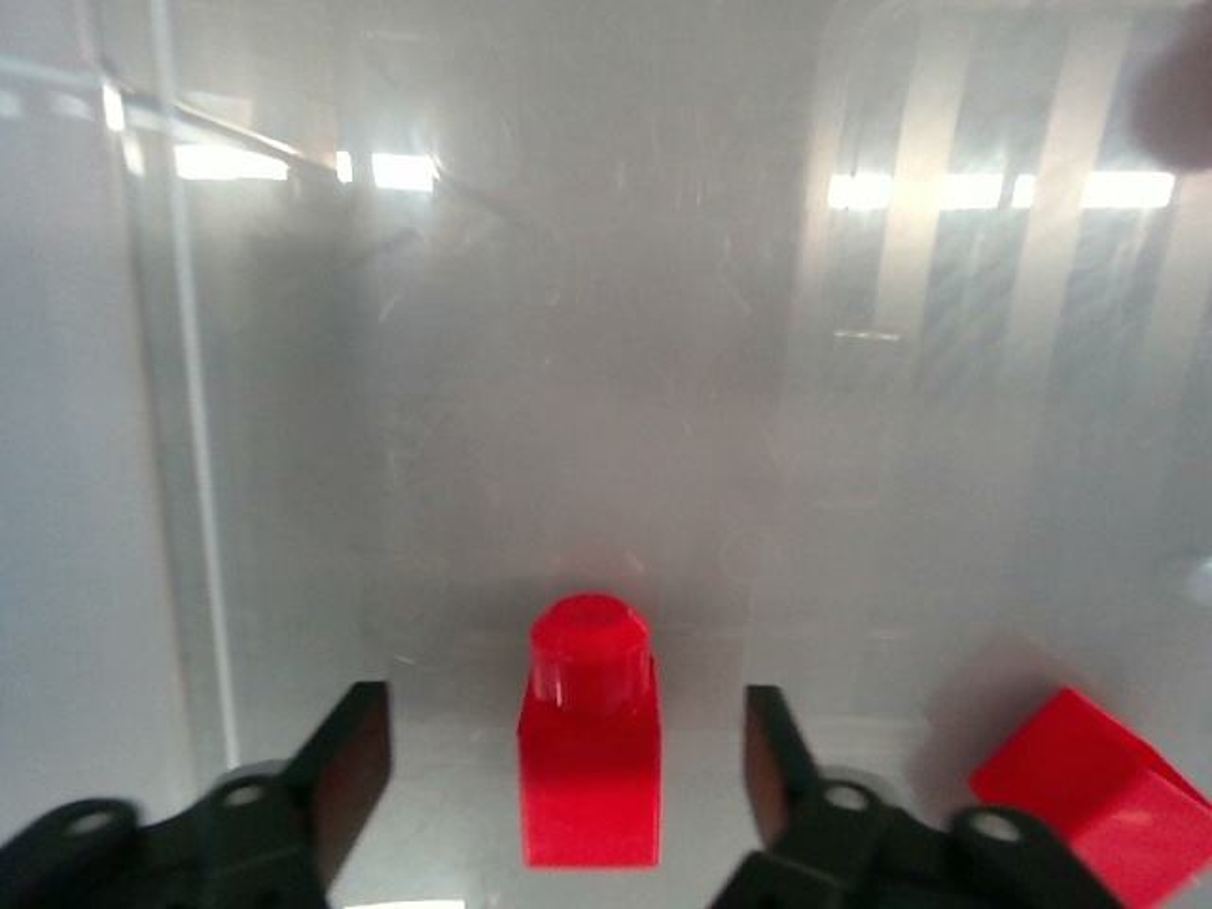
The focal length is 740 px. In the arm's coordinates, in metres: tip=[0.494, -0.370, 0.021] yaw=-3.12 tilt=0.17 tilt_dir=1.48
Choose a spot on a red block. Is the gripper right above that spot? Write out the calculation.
Red block: at (591, 777)
Where the gripper would land: (565, 740)
Gap right in the picture ≈ 0.006 m
Gap up in the picture ≈ 0.004 m
Picture right, in the arm's axes = (cos(yaw), sin(yaw)) = (cos(-3.12), sin(-3.12)) = (-1.000, -0.022)
Picture up, in the arm's axes = (-sin(yaw), cos(yaw)) = (0.022, -1.000)
Move = gap right * picture right + gap up * picture up = 0.006 * (-1.000, -0.022) + 0.004 * (0.022, -1.000) = (-0.006, -0.004) m
New position = tip + move = (0.494, -0.370) + (-0.006, -0.004) = (0.488, -0.374) m
Length of the move = sqrt((-0.006)^2 + (-0.004)^2) = 0.007 m
Lined up (within 0.02 m)? 0.007 < 0.02, so yes
